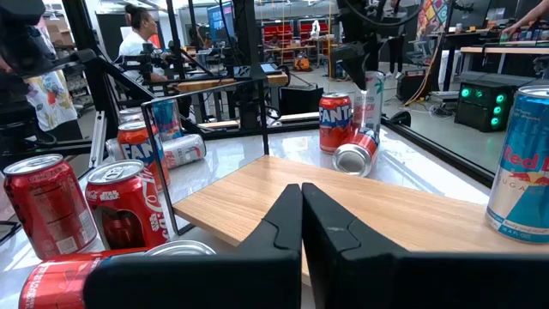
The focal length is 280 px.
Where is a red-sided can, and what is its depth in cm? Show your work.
Pixel: (334, 106)
Edges: (320, 122), (350, 122)
Size in the image = 350 − 320 = 30 px
Real size ≈ 6.2 cm
Depth = focal length × real size / size in the image = 280 × 6.2 / 30 = 57.9 cm
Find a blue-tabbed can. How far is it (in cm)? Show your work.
Pixel: (517, 211)
Edges: (517, 93), (517, 239)
Size in the image = 239 − 93 = 146 px
Real size ≈ 13.4 cm
Depth = focal length × real size / size in the image = 280 × 13.4 / 146 = 25.7 cm
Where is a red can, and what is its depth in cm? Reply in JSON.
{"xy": [121, 190], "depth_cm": 27.5}
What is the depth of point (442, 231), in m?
0.28
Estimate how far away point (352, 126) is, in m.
0.59
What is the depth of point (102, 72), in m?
0.69
